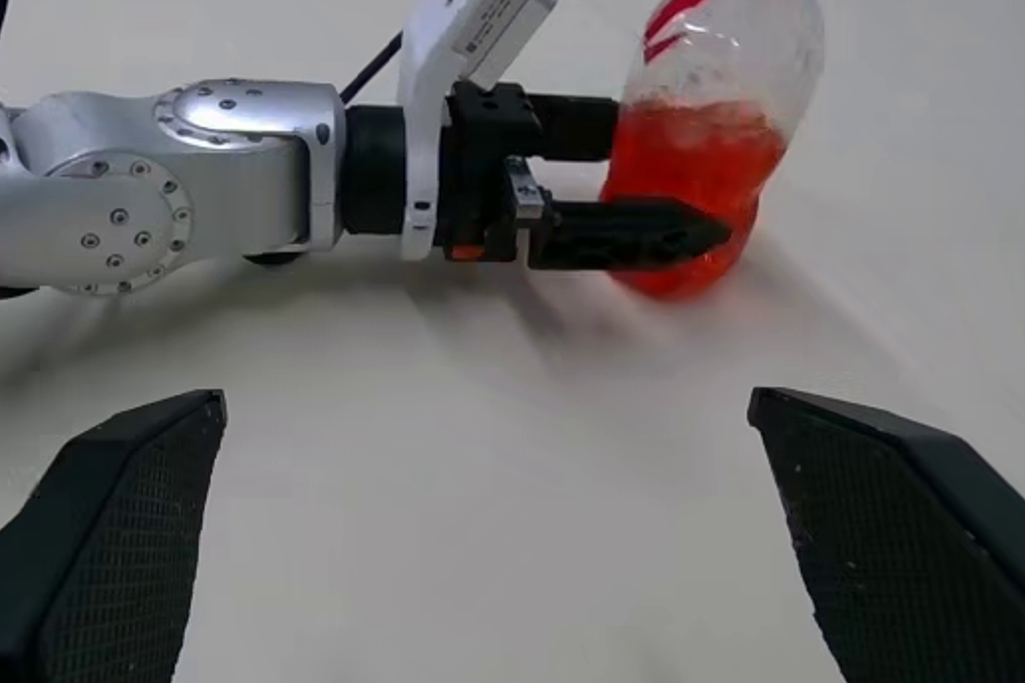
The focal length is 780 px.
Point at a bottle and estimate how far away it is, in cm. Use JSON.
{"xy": [720, 92], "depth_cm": 27.4}
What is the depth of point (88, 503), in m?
0.068
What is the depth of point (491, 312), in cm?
32.4
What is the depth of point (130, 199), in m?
0.253
